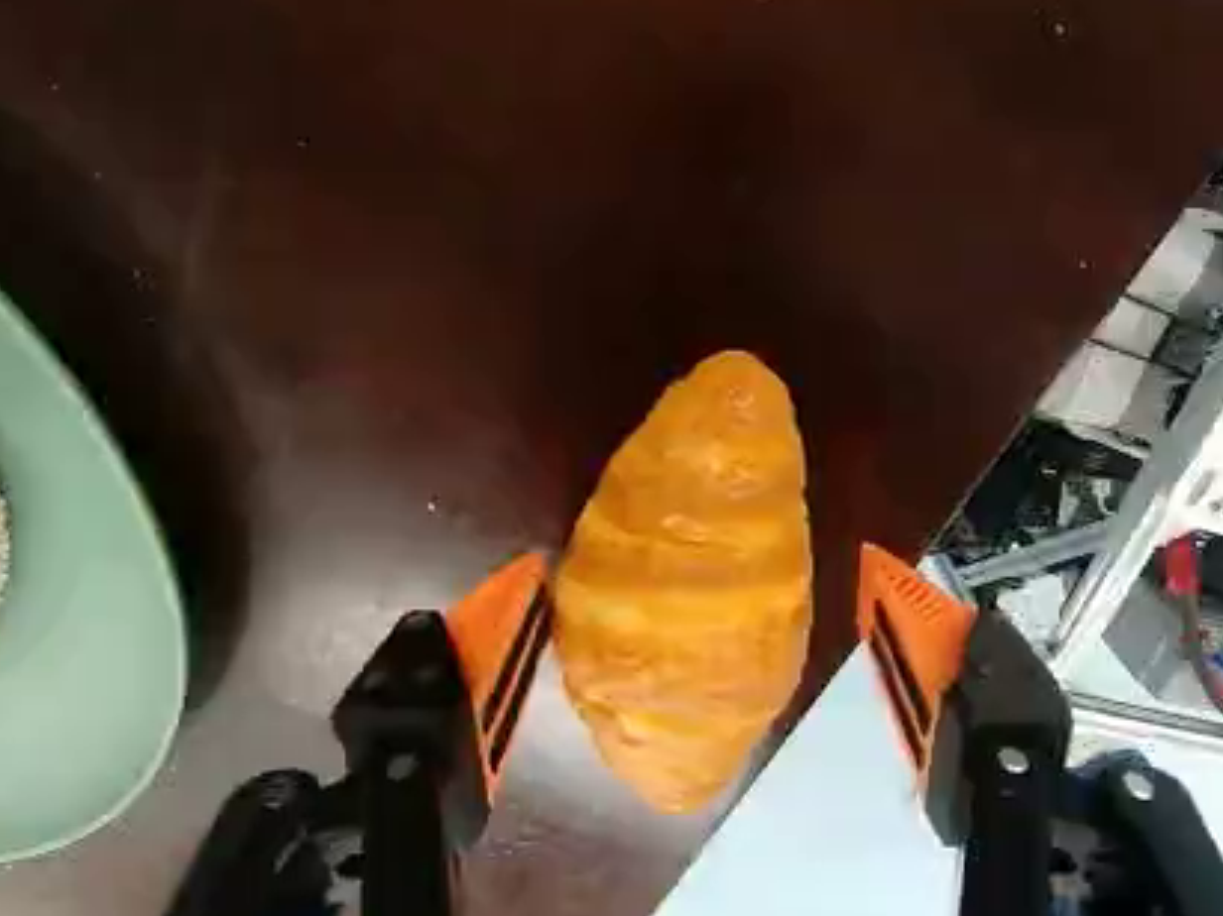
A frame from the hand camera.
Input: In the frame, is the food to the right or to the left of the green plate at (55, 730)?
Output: right
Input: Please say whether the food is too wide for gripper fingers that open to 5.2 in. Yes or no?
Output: no
